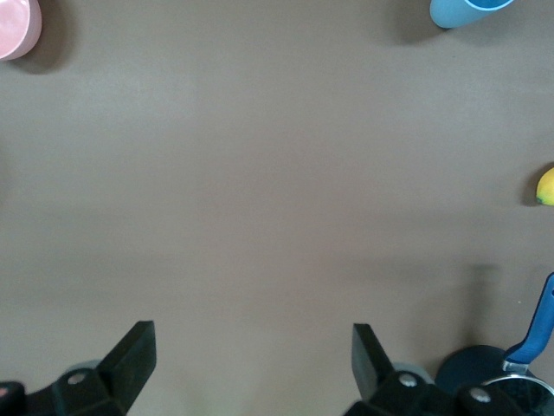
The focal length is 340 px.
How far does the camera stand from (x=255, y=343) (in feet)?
1.934

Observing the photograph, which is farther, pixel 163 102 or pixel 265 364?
pixel 265 364

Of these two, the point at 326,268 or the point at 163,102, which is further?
the point at 326,268

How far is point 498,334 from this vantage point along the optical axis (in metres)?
0.575

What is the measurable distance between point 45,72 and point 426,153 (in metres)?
0.595

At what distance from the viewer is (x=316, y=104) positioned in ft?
1.652

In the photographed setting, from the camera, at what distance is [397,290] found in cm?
56.3

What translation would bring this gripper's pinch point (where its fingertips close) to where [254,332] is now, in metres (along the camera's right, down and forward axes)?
(-0.032, 0.155, 0.421)

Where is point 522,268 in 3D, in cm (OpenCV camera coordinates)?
(40.3, 9.7, 54.9)

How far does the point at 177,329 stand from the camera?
588 millimetres

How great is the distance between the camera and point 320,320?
22.72 inches

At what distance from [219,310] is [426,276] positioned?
35.5cm

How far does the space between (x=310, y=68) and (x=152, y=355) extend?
45.3 cm

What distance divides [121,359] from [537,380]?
62.0 cm

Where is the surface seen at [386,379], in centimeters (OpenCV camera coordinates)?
(3.5, 5.5, 10.8)

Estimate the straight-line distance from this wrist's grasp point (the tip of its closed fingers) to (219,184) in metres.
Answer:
0.389

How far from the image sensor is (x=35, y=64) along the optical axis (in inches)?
19.74

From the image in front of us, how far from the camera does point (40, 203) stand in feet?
1.791

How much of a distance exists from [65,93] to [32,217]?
0.214m

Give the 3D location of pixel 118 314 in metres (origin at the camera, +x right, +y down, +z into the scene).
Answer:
(-0.283, 0.184, 0.584)

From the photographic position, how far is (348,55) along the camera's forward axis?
0.489 metres

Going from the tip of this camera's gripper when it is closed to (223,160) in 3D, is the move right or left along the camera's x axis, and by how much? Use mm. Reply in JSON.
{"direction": "left", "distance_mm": 76}

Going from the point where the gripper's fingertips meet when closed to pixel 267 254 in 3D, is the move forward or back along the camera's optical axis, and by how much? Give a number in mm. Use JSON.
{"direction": "forward", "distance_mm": 389}

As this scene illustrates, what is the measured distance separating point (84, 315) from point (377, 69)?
2.082 feet
